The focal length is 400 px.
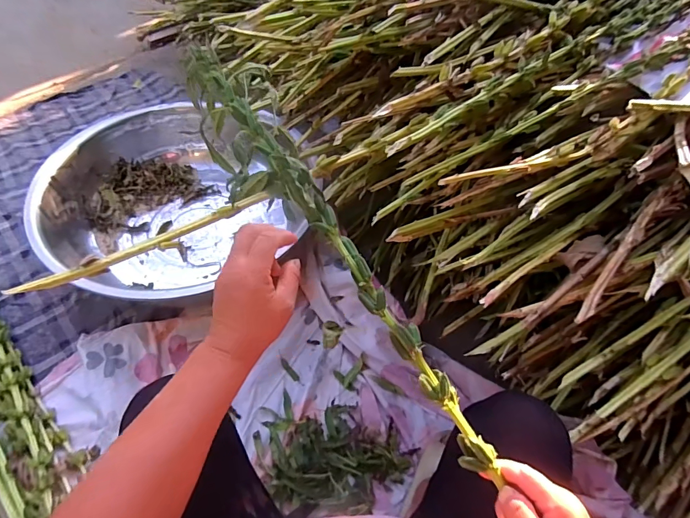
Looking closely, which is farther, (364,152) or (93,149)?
(93,149)

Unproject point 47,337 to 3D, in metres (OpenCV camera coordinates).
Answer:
(-0.683, 0.180, 0.911)

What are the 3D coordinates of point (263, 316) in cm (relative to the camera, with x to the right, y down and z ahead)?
(-6.7, 4.7, 32.6)

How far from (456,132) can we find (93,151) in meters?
1.001

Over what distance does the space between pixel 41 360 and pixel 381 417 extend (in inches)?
29.95

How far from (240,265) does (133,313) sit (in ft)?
2.477

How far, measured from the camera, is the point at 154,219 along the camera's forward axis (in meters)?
1.147

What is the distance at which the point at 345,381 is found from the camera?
2.939 ft

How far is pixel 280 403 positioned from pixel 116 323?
1.439 feet

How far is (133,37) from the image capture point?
1.826 meters

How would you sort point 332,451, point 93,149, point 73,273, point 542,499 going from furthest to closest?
point 93,149, point 332,451, point 73,273, point 542,499

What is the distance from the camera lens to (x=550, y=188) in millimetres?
541

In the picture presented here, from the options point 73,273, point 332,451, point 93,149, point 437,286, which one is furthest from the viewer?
point 93,149

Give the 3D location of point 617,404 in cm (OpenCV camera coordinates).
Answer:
(36.3, 19.4, 52.8)

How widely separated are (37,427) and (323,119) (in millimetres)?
830

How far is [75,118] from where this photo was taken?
1458mm

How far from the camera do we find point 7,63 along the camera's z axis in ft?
5.640

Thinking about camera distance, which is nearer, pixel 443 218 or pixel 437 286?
pixel 443 218

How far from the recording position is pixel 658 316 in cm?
58.5

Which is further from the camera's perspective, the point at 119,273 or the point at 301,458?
the point at 119,273

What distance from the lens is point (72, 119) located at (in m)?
1.446

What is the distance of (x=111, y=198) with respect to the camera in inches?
44.44

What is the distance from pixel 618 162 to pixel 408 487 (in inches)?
26.65
